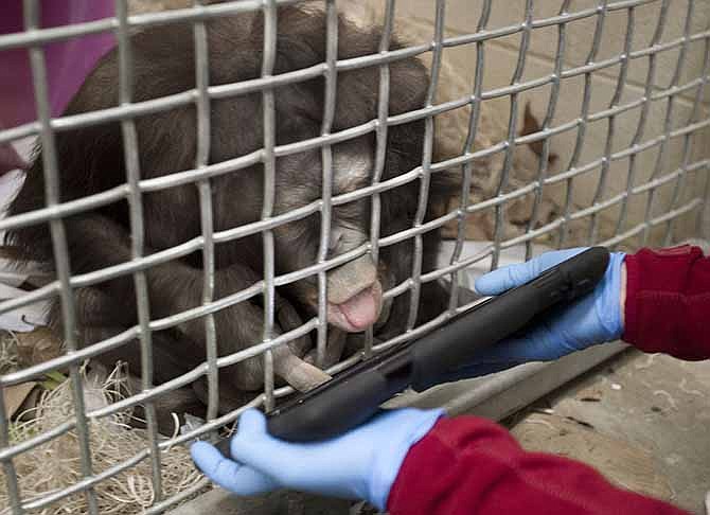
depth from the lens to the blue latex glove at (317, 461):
1.039m.
